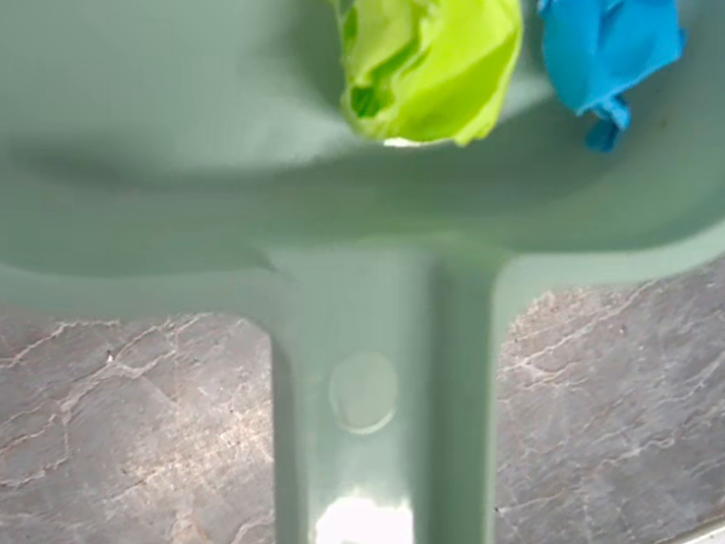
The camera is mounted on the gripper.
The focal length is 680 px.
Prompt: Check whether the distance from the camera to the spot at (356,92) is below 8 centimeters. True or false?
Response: false

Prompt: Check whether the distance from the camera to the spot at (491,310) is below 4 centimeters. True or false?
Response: false

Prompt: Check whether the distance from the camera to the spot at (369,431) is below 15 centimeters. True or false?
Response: true

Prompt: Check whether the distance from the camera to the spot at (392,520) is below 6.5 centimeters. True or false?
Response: false

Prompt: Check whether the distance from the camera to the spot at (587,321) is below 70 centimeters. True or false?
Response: true

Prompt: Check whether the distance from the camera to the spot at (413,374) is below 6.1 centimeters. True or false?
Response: false

